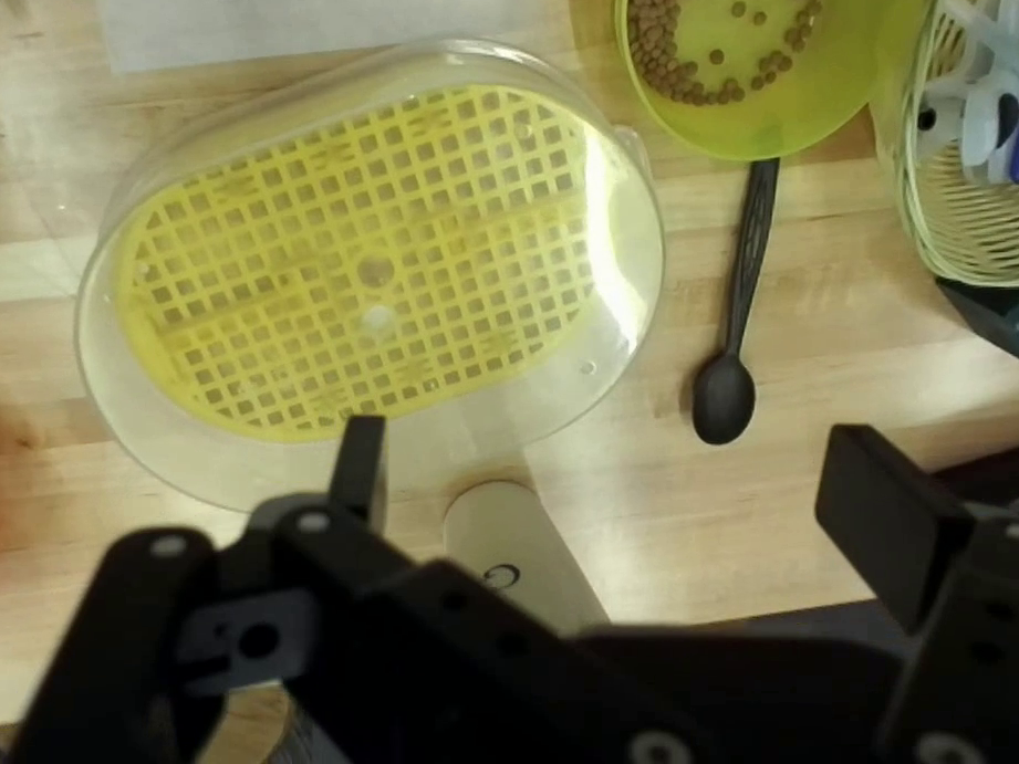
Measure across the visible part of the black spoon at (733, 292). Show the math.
Real span ~ 13.0 cm
Opposite edges: (718, 444), (743, 194)
Apparent span = sqrt((743 - 718)**2 + (444 - 194)**2) = 251 px
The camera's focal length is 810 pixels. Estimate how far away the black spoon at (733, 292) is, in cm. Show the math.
Distance = focal length * real span / apparent span = 810 * 13.0 / 251 = 42.0 cm
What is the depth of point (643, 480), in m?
0.46
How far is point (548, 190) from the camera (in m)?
0.36
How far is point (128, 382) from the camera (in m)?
0.35
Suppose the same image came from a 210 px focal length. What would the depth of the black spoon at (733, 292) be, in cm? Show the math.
Distance = focal length * real span / apparent span = 210 * 13.0 / 251 = 10.9 cm
